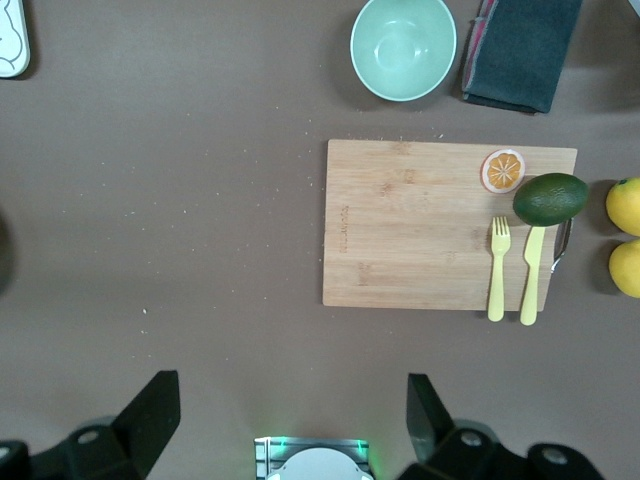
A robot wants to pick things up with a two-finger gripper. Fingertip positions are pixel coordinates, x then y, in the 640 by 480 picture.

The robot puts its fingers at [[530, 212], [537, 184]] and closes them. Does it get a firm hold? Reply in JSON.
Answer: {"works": false, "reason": "too_narrow"}

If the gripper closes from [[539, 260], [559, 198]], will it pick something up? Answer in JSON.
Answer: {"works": false, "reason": "finger_hits_object"}

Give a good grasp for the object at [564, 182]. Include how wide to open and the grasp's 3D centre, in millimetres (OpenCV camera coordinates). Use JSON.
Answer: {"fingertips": [[529, 231], [562, 165]], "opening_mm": 90, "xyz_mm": [284, -54, 490]}

